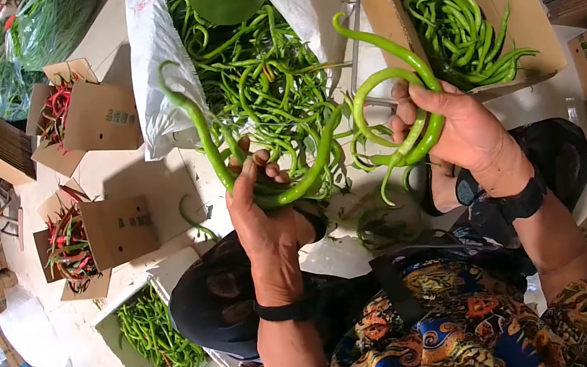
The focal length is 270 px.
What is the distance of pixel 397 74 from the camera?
215mm

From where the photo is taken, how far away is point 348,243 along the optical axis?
702 mm

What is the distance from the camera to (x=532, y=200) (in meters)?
0.199

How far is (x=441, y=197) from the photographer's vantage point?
56.9 cm

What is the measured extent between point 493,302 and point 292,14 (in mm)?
679

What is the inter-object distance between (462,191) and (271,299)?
449 millimetres

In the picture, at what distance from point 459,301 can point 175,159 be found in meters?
0.826

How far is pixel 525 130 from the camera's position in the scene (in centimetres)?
30.4

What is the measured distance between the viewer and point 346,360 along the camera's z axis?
1.127 ft

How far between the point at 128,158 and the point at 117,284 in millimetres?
603

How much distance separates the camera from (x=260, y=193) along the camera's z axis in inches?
12.32

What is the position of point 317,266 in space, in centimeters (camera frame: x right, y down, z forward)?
(5.7, 20.7, 63.7)

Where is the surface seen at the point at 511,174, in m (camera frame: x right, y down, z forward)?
(0.226, -0.008, 0.209)

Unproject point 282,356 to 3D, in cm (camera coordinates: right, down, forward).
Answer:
(-2.0, 22.2, 29.1)

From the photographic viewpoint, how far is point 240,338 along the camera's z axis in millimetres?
302

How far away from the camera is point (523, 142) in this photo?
28.1 centimetres
